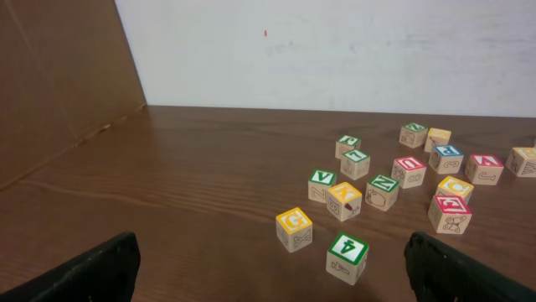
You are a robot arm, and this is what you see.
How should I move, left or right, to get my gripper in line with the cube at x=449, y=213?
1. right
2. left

1. right

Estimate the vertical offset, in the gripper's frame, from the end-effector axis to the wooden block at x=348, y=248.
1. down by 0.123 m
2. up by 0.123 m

1. down by 0.123 m

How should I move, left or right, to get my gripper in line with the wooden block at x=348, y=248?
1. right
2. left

1. right

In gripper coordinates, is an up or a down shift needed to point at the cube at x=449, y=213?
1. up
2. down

2. down

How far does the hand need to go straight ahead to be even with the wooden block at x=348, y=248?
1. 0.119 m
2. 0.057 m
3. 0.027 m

1. 0.119 m

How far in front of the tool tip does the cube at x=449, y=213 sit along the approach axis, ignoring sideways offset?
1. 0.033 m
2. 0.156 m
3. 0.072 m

2. 0.156 m

